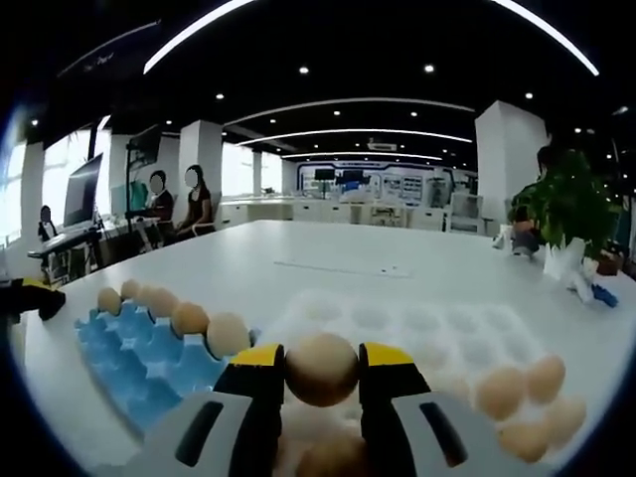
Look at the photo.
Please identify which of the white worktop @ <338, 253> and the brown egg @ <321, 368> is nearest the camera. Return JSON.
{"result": "brown egg"}
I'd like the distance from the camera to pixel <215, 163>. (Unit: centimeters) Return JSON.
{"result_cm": 422.5}
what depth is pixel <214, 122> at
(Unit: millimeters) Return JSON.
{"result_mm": 3809}
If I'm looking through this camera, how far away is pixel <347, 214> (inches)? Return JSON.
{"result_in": 105.3}
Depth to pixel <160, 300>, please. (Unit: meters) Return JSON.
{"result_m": 0.174}
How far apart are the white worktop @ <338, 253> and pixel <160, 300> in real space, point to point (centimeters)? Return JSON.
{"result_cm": 43.5}
